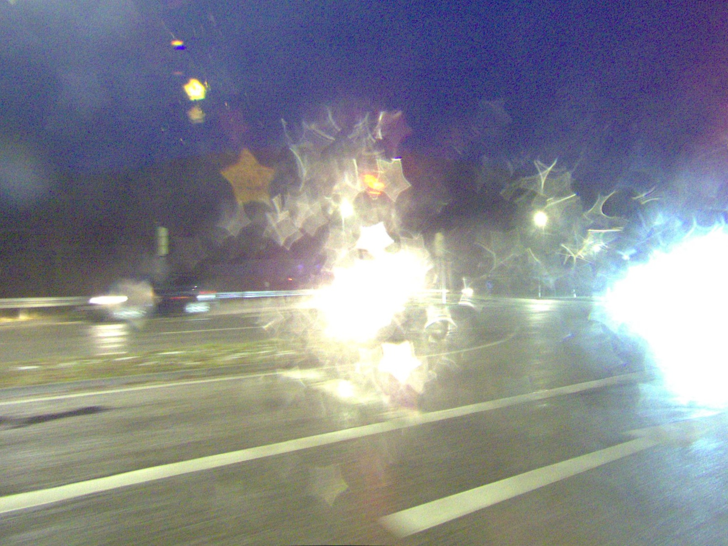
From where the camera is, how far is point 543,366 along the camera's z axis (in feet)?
24.1

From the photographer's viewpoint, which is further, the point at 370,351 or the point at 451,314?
the point at 451,314

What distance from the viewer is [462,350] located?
28.8 ft

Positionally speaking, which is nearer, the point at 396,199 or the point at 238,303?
the point at 396,199

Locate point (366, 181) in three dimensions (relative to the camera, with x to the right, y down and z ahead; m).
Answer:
(0.05, -1.85, 9.41)

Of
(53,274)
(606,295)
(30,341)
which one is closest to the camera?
(30,341)

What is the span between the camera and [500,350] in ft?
28.6

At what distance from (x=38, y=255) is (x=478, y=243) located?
937 inches

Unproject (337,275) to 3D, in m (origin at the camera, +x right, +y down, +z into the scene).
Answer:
(-2.25, 0.17, 38.15)

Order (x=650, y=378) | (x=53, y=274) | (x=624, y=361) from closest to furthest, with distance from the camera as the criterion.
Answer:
(x=650, y=378) → (x=624, y=361) → (x=53, y=274)

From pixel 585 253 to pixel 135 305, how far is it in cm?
3448

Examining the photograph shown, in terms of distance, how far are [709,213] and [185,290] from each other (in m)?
24.1

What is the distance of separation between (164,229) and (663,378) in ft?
59.3

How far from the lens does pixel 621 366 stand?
24.4 feet

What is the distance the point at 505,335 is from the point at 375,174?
483 cm

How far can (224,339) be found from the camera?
949 cm

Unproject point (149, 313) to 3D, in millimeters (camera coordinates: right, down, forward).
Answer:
(-7333, 1338, 14910)

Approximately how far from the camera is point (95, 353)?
700 centimetres

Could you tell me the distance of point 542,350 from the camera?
343 inches

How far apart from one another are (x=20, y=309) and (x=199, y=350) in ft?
36.0

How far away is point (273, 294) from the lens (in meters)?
24.8

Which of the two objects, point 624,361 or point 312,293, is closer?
point 624,361

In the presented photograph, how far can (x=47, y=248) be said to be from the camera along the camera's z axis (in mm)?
18734
